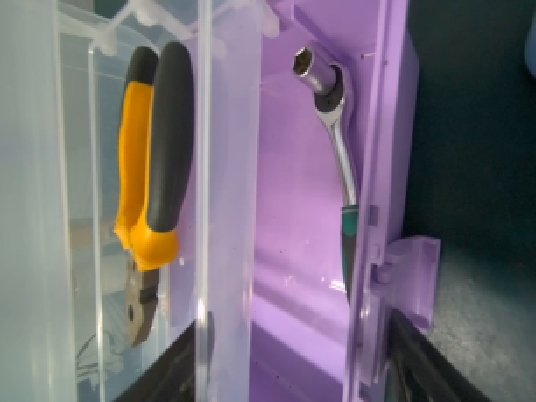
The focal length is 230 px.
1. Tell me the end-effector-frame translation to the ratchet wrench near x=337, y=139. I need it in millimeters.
Looks like 27 mm to the right, 56 mm up and 77 mm forward.
